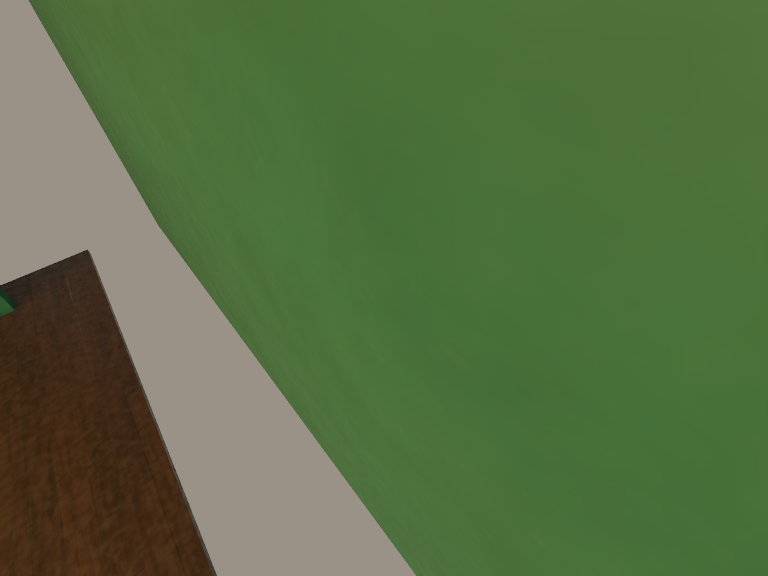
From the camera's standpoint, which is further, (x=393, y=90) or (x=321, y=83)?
(x=321, y=83)

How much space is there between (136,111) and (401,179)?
1.372 metres

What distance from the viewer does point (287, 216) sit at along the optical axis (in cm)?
61.2

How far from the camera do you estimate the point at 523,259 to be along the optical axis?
0.266 m

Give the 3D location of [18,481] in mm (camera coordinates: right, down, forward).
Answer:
(-1846, 977, 2020)

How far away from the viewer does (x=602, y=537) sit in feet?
1.172

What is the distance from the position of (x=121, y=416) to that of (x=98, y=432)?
125 mm

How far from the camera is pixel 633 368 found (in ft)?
0.782

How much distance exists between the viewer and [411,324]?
0.453 metres

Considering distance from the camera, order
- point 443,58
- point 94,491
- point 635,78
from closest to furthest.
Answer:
1. point 635,78
2. point 443,58
3. point 94,491

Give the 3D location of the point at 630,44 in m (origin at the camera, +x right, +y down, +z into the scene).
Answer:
(0.099, -0.098, 0.161)

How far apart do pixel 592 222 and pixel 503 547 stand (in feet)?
1.820

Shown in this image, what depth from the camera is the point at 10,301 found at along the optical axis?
3134 millimetres

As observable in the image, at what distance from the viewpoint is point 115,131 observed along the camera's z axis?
2.375 metres

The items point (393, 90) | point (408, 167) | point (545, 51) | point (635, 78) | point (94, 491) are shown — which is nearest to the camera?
point (635, 78)

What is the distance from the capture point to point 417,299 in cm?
41.2

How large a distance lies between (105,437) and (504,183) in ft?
8.597

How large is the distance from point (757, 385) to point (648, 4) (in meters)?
0.174

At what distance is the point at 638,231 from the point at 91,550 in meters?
2.380

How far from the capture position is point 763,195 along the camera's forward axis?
0.495ft

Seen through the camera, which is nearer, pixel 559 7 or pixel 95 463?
pixel 559 7

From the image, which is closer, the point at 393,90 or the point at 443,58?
the point at 443,58

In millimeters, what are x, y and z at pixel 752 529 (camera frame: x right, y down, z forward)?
(210, 138, 228)
